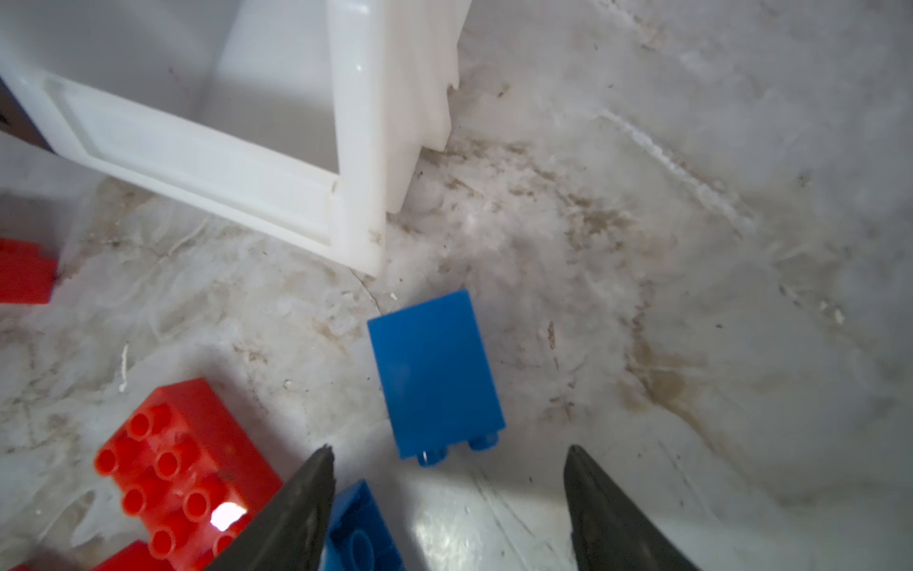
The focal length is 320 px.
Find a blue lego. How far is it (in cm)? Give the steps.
Pixel: (426, 339)
Edge pixels: (384, 395), (489, 365)
Size in the image = sqrt((489 - 384)^2 + (395 - 365)^2) = 109 px
Real size: about 3.3 cm
Distance from the camera = focal length * real size / size in the image = 320 * 3.3 / 109 = 9.7 cm
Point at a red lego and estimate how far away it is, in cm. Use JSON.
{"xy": [182, 460], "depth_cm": 10.9}
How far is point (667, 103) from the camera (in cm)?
12.3
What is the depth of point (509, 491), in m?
0.117
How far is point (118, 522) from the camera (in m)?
0.131
